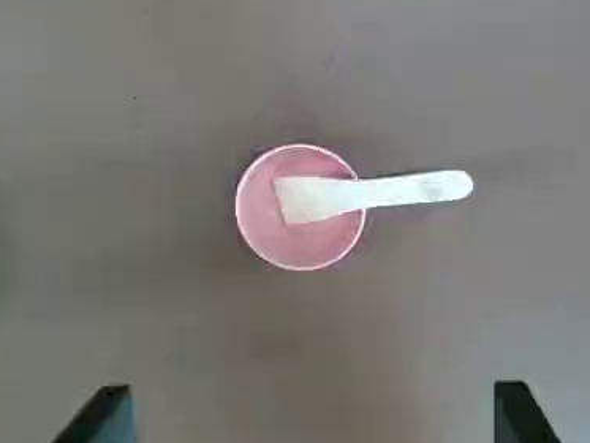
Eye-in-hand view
Of the pair the wooden spoon at (415,189) and the spot at pixel (100,337), the one farther out is the spot at pixel (100,337).
The pink bowl at (261,233) is at a depth of 59.5 cm.
The Euclidean distance from the wooden spoon at (415,189) to the pink bowl at (261,233) measures 16.0 cm.
A string stretched from the spot at pixel (147,412) to the spot at pixel (16,358) would measure 15.3 cm.
From the look of it, the spot at pixel (147,412) is 71.2 cm from the camera.
The distance between the lens and the spot at pixel (548,233) is 60.7 cm.
